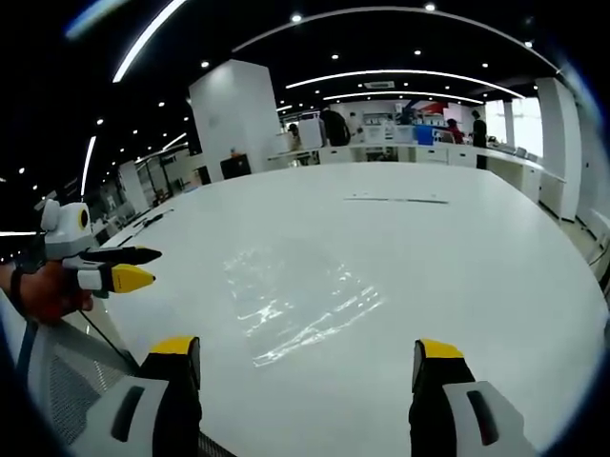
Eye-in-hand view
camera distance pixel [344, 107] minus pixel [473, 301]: 5.16 metres.
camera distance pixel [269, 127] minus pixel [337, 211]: 2.06 metres.
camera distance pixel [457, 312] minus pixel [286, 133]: -2.11 metres.
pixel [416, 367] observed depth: 0.07 metres.
